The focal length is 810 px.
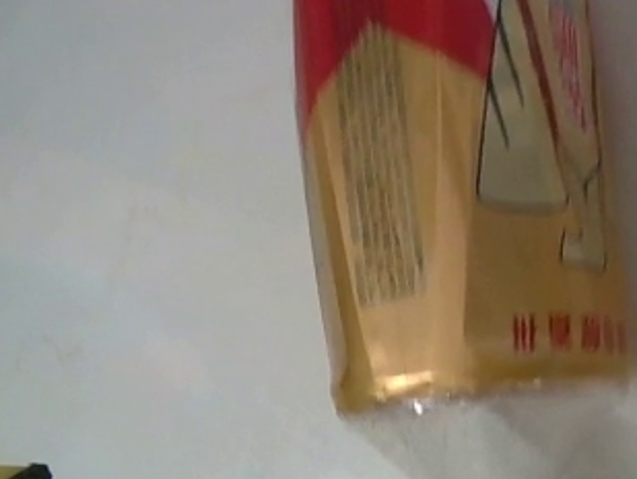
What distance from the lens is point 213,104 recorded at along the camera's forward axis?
0.298m

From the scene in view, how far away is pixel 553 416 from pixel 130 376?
0.541 ft

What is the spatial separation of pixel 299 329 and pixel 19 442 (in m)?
0.134

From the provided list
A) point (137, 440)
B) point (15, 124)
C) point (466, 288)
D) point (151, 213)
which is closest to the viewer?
point (466, 288)

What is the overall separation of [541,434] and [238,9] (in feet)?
0.646

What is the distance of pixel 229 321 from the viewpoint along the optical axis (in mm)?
271

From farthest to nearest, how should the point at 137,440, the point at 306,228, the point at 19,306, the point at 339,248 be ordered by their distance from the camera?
the point at 19,306
the point at 137,440
the point at 306,228
the point at 339,248

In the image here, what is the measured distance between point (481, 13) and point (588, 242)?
0.172 feet

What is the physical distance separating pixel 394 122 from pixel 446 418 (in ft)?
0.200

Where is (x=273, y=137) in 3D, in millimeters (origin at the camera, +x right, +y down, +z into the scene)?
(-14, -34, 277)

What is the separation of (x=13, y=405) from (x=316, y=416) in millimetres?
143

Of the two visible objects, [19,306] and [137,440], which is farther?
[19,306]

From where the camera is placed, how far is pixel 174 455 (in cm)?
27.2

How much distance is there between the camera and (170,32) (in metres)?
0.322

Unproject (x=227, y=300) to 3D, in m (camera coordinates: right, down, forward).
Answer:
(-0.029, 0.020, 0.272)

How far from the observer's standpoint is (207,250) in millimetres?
283

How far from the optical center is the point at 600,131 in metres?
0.187

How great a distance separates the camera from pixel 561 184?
16.1cm

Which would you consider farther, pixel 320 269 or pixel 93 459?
pixel 93 459

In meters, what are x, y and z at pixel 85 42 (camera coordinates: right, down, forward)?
(-0.097, -0.083, 0.354)

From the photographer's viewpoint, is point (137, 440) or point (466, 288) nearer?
point (466, 288)

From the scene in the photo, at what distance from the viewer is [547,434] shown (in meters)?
0.173

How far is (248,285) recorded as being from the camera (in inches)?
10.59
